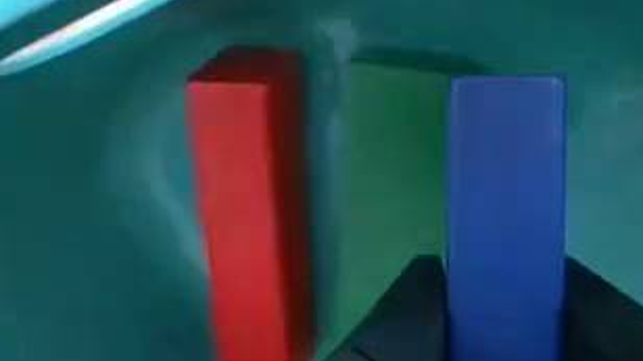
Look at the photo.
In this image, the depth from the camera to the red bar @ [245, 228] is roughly 5.2 inches.
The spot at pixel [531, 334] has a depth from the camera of 3.2 inches.
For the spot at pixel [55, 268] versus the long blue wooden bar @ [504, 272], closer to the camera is the long blue wooden bar @ [504, 272].
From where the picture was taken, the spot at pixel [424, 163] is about 5.2 inches away.
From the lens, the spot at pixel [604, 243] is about 5.7 inches away.
